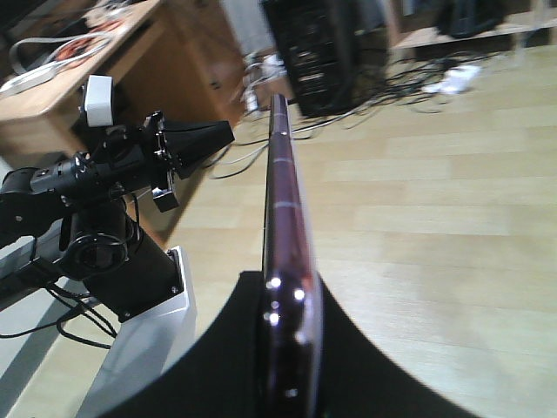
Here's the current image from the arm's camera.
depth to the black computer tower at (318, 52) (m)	1.83
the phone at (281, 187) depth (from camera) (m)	0.11
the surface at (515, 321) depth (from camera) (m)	1.15
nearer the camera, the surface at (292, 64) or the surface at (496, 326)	surface at (496, 326)
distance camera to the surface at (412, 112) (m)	1.88
